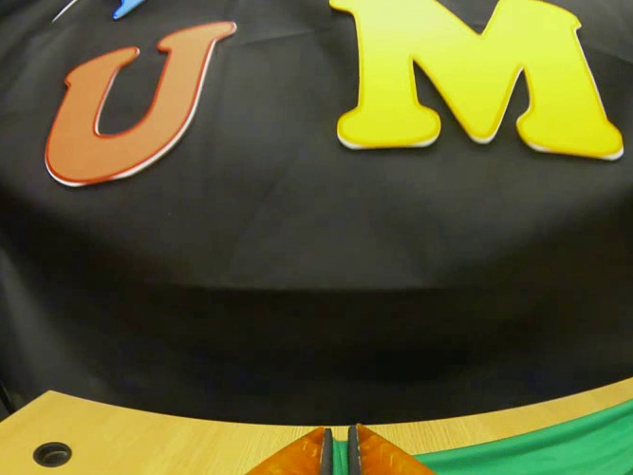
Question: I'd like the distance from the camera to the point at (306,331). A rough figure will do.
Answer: 27 cm

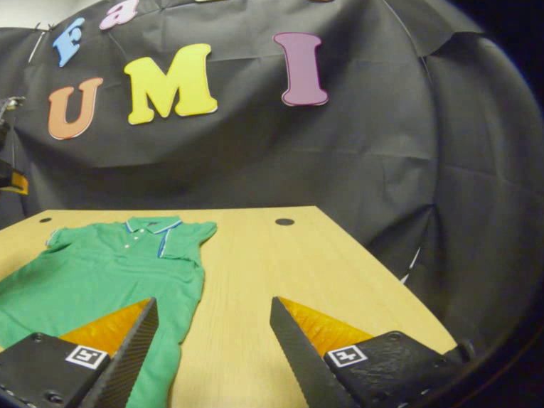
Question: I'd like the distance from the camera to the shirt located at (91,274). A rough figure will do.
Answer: 30 cm

